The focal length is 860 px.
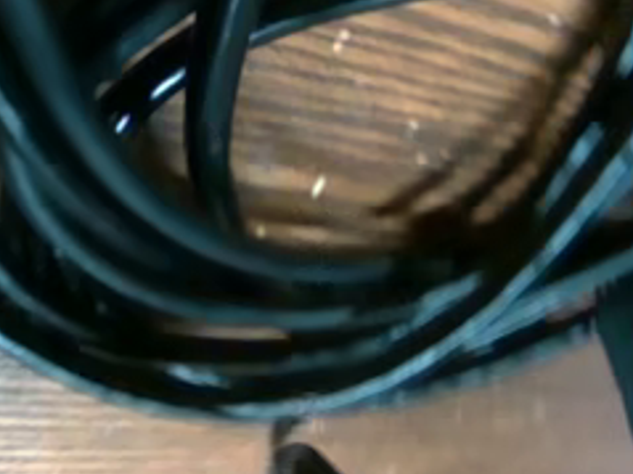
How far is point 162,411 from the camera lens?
0.121 metres

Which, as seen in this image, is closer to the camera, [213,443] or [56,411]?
[56,411]

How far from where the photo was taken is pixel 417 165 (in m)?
0.124

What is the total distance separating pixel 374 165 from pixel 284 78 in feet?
0.074

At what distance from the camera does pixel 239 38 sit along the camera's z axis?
0.081m

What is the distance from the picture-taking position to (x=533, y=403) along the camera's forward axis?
0.626ft

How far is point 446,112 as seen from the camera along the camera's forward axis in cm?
11.9

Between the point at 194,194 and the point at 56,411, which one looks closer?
the point at 194,194

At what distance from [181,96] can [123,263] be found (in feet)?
0.067

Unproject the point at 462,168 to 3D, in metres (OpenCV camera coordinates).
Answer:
(0.020, -0.010, 0.129)

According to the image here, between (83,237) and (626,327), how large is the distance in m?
0.084

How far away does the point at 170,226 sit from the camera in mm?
93

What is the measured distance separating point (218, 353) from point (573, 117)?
60mm

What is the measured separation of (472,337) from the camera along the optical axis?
0.444 feet

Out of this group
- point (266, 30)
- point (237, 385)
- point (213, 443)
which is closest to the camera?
point (266, 30)

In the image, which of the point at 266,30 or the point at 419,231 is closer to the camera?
the point at 266,30

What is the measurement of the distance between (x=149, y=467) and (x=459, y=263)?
0.064 metres

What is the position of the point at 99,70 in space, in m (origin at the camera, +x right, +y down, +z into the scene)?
(-0.021, -0.016, 0.082)

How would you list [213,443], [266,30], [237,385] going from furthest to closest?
[213,443] → [237,385] → [266,30]

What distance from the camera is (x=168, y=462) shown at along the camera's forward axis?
5.98 inches

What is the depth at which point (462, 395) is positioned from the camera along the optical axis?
0.177 metres

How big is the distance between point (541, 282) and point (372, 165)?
32 millimetres

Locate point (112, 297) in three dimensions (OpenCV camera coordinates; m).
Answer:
(-0.026, 0.008, 0.107)
